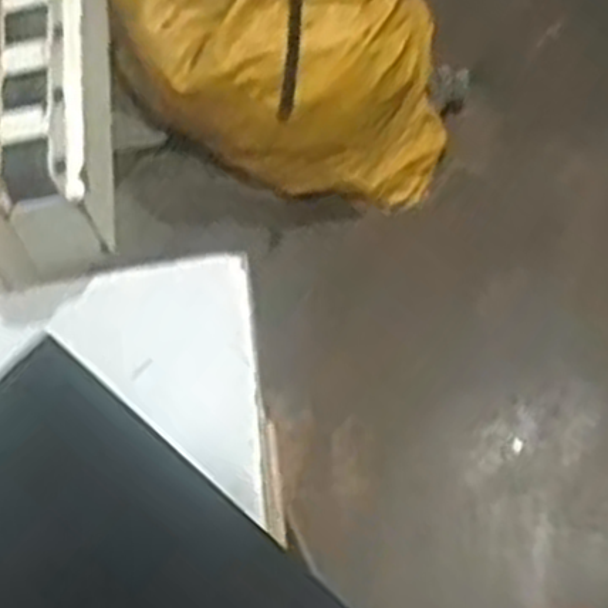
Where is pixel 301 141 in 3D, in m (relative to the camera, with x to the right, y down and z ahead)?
(-0.003, -0.236, 1.622)

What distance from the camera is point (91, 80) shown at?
2.288 ft

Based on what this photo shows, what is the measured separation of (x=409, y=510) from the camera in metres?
1.565

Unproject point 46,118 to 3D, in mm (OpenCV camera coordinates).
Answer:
(-146, -105, 629)

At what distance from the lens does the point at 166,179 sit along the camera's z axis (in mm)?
1782

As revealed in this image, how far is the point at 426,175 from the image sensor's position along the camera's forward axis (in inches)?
67.31

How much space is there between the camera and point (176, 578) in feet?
4.044

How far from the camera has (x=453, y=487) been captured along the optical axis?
5.105 feet

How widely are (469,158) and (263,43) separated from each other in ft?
1.610

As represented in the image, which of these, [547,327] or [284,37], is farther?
[547,327]

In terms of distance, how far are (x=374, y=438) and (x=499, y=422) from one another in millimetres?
172

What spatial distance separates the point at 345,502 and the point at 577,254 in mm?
542

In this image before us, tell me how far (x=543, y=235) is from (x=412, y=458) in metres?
0.449

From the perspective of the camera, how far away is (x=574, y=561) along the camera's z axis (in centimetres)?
151.8

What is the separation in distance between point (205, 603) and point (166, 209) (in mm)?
743

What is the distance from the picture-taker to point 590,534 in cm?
151.7

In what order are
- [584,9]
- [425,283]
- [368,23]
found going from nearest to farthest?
[368,23] → [425,283] → [584,9]

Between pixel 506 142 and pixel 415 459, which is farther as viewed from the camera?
pixel 506 142

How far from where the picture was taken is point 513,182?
1.823m

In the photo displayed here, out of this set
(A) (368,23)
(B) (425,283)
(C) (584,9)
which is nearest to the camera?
(A) (368,23)

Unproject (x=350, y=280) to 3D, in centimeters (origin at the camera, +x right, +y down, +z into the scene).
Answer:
(6.7, -3.4, 163.6)

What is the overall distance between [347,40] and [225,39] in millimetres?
173

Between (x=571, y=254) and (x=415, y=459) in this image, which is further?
(x=571, y=254)
